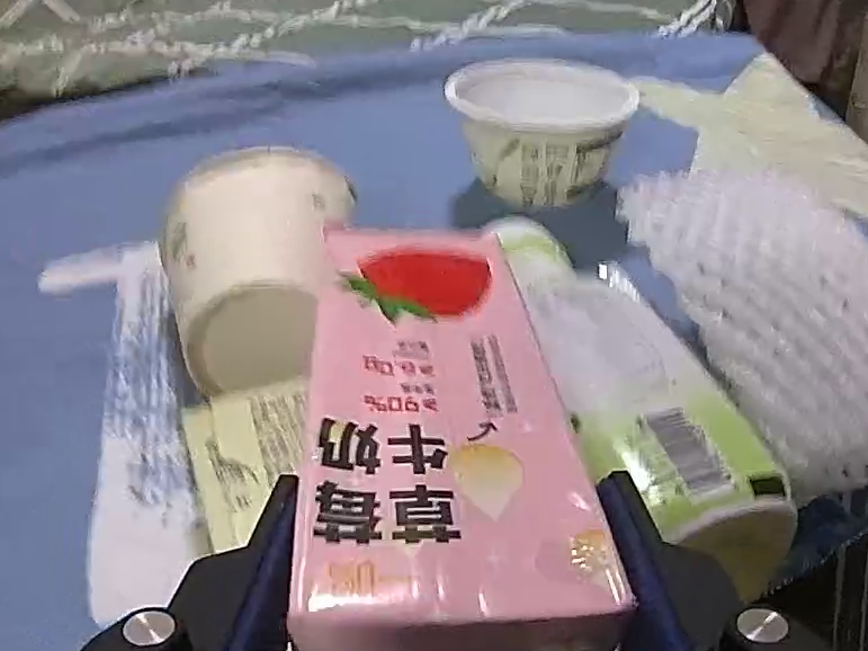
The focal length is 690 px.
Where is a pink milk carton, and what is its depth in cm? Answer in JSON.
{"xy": [459, 582], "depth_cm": 9.3}
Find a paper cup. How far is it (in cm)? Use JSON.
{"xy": [540, 125], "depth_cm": 29.1}
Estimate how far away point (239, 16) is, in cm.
137.9
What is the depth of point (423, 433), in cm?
11.8
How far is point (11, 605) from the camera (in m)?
0.17
